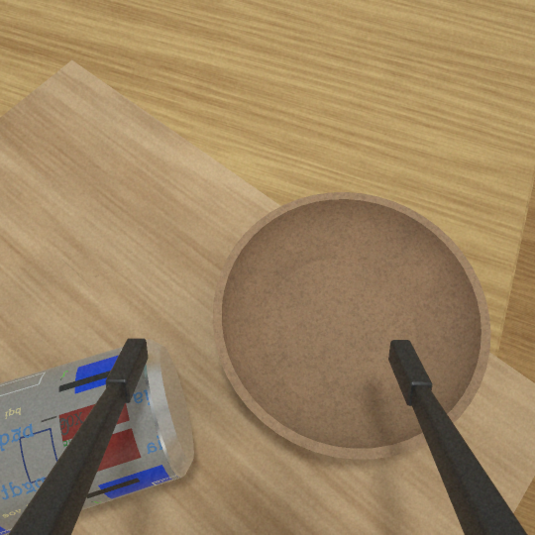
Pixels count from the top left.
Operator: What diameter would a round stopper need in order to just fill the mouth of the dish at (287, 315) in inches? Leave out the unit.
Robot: 4
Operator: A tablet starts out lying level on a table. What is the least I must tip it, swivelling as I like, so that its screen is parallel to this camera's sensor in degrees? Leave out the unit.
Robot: 22
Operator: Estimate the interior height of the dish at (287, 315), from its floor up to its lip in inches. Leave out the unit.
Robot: 1
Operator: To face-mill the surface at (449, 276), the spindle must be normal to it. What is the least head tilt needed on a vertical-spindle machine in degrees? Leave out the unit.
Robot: 72
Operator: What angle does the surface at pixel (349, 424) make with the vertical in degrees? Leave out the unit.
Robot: 45
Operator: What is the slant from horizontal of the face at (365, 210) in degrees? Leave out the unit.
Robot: 81
